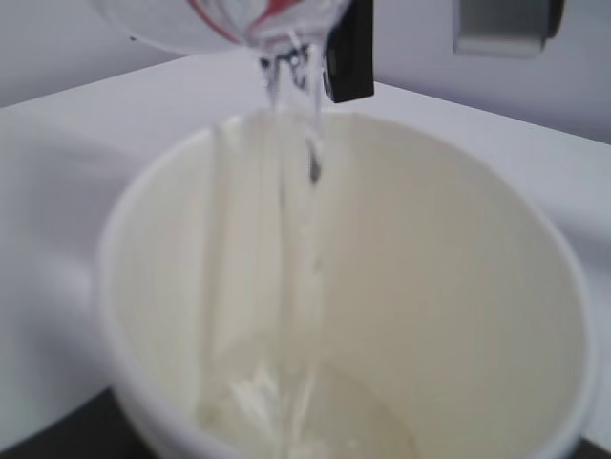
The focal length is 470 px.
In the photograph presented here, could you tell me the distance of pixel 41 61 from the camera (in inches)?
16.77

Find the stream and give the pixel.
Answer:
(310, 143)

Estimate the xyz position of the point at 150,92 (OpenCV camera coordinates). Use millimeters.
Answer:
(-153, -120, 466)

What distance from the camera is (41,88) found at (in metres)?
0.436

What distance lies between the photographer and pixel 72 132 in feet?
1.221

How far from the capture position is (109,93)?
44.8 cm

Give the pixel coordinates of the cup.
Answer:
(458, 288)

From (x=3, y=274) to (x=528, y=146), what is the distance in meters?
0.472

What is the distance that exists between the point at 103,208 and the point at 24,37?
0.217m

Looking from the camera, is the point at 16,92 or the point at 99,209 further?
the point at 16,92

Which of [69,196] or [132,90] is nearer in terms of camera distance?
[69,196]

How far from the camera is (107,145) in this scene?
362 mm

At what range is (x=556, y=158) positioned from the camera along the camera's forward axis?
47.5cm

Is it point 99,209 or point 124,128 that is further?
point 124,128

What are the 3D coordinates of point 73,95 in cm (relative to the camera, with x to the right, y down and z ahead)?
(-21.1, -10.8, 43.2)

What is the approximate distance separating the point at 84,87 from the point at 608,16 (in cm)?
52.6

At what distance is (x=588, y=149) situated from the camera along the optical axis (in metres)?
0.502

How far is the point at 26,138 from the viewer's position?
35.5 cm

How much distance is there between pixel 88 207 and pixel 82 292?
79 millimetres
